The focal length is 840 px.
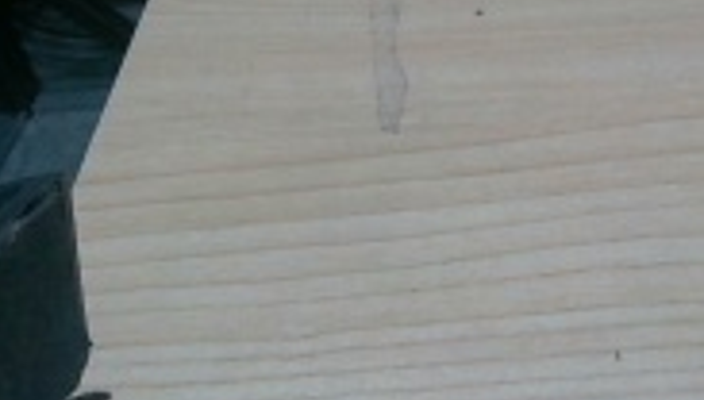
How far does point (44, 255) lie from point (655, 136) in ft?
0.54

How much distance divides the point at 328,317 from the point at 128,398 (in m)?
0.04

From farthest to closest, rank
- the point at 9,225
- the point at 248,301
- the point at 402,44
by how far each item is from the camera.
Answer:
the point at 402,44 → the point at 248,301 → the point at 9,225

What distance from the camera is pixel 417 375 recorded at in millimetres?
161

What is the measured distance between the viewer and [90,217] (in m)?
0.21

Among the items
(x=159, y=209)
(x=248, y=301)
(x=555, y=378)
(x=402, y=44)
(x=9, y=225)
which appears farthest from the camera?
(x=402, y=44)

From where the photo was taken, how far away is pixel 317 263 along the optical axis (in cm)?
18.8

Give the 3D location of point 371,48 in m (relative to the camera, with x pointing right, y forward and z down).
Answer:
(0.006, 0.257, -0.047)

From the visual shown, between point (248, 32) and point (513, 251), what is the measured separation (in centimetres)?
13.3

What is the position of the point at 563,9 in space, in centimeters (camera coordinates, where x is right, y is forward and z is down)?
(6.8, 26.2, -6.1)

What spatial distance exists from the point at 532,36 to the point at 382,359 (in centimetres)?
12.8

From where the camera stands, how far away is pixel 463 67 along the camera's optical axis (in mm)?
243

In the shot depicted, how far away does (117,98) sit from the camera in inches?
10.01

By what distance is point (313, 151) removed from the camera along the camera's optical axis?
220 mm

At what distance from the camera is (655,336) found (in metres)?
0.16

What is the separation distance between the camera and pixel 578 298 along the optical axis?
6.70 inches

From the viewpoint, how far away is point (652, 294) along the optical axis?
168 millimetres

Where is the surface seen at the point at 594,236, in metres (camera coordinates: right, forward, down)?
(0.054, 0.183, 0.008)

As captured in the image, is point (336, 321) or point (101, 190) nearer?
point (336, 321)

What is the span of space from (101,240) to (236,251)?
0.04 m

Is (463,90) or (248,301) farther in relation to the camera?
(463,90)

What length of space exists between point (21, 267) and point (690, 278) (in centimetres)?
13.5

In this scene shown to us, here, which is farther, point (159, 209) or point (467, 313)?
point (159, 209)
